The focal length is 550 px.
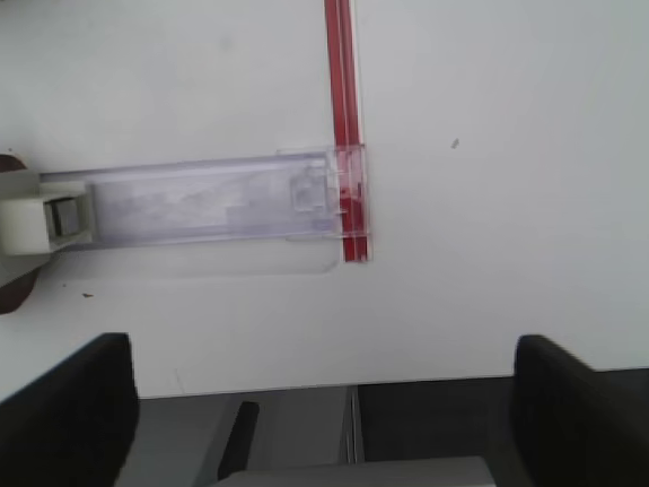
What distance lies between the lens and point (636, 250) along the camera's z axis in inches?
9.14

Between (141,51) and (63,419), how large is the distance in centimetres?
17.0

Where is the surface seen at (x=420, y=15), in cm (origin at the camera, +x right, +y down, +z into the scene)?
(3.8, -9.0, 21.6)

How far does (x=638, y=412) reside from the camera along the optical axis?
87mm

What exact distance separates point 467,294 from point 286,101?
4.40 inches

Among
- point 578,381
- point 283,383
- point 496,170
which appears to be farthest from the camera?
point 283,383

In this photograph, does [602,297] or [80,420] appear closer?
[80,420]

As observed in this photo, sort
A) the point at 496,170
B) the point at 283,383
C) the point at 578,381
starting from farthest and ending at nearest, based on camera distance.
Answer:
the point at 283,383 > the point at 496,170 > the point at 578,381

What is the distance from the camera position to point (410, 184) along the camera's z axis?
0.750 feet

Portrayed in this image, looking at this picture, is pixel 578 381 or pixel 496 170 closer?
pixel 578 381

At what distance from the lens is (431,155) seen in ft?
0.742

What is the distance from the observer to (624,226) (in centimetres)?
23.0

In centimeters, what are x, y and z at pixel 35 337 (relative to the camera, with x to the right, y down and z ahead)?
(-12.7, 4.1, 24.5)

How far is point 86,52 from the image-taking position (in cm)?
22.1

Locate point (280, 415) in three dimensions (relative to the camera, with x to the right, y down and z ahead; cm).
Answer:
(-2.1, 8.3, 27.0)

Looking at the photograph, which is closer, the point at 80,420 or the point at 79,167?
the point at 80,420

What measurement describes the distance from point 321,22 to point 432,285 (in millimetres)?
118

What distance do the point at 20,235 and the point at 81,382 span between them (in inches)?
4.60

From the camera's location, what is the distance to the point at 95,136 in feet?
0.746

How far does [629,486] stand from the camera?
79 millimetres

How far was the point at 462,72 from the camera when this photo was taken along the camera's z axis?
8.66 inches

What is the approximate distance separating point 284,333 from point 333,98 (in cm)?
10.3

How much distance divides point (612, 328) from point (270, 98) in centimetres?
17.4
